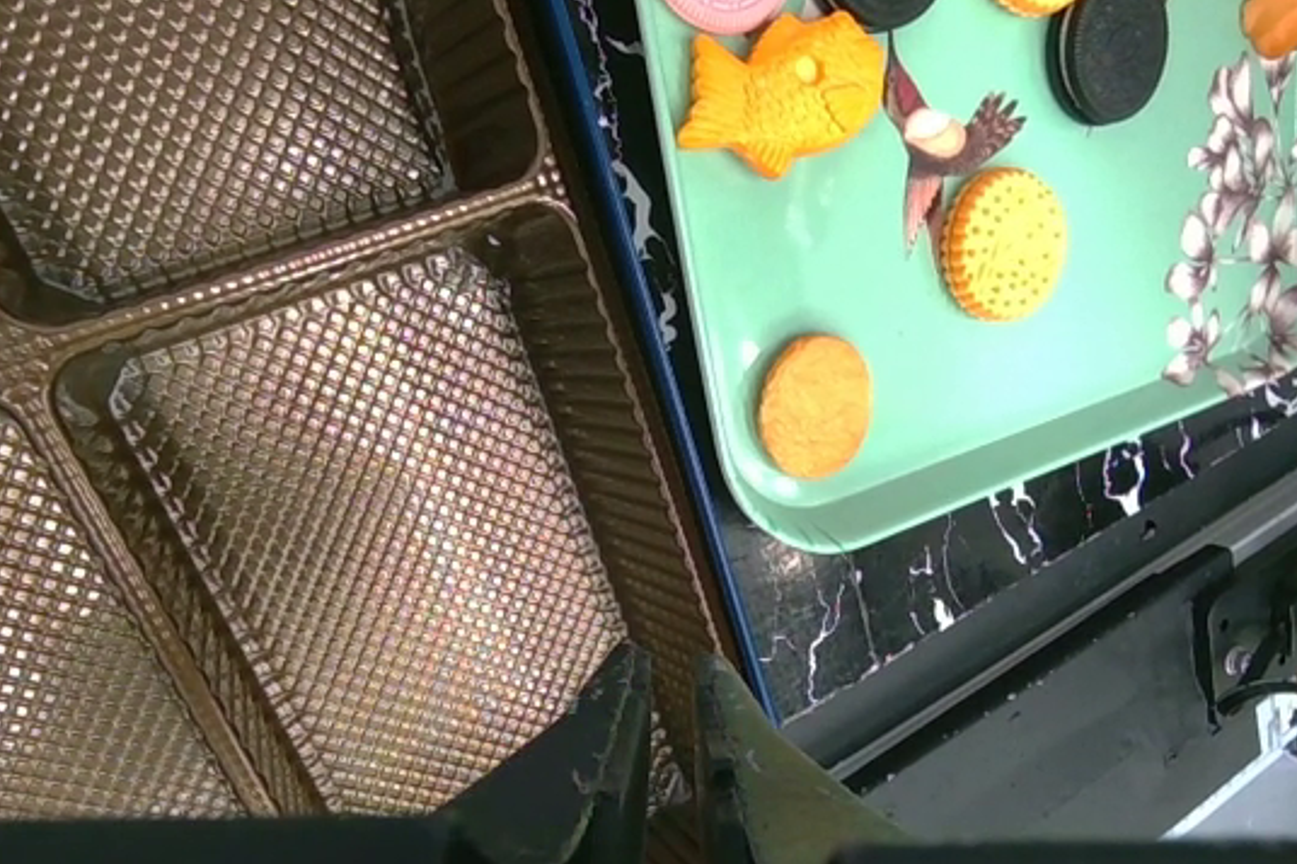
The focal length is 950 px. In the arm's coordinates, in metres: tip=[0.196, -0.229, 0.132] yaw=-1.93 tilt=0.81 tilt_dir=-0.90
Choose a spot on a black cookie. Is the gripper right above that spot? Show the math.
Black cookie: pixel (1107, 52)
Where the gripper would land: (486, 548)
Error right in the picture ≈ 0.206 m
Error up in the picture ≈ 0.148 m
Picture right, in the arm's axes = (cos(yaw), sin(yaw)) = (cos(-1.93), sin(-1.93)) = (-0.352, -0.936)
Picture up, in the arm's axes = (-sin(yaw), cos(yaw)) = (0.936, -0.352)
Move = error right · picture right + error up · picture up = 0.206 · (-0.352, -0.936) + 0.148 · (0.936, -0.352) = (0.066, -0.245) m
Target = tip + move = (0.196, -0.229) + (0.066, -0.245) = (0.262, -0.474) m
Length of the move = √(0.066² + (-0.245)²) = 0.254 m
Lined up (within 0.02 m)? 0.254 ≥ 0.02, so no
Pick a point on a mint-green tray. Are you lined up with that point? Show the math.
Mint-green tray: pixel (983, 407)
Where the gripper would land: (486, 548)
Error right in the picture ≈ 0.182 m
Error up in the picture ≈ 0.033 m
Picture right, in the arm's axes = (cos(yaw), sin(yaw)) = (cos(-1.93), sin(-1.93)) = (-0.352, -0.936)
Picture up, in the arm's axes = (-sin(yaw), cos(yaw)) = (0.936, -0.352)
Move = error right · picture right + error up · picture up = 0.182 · (-0.352, -0.936) + 0.033 · (0.936, -0.352) = (-0.033, -0.182) m
Target = tip + move = (0.196, -0.229) + (-0.033, -0.182) = (0.163, -0.411) m
Length of the move = √((-0.033)² + (-0.182)²) = 0.185 m
Lined up (within 0.02 m)? 0.185 ≥ 0.02, so no
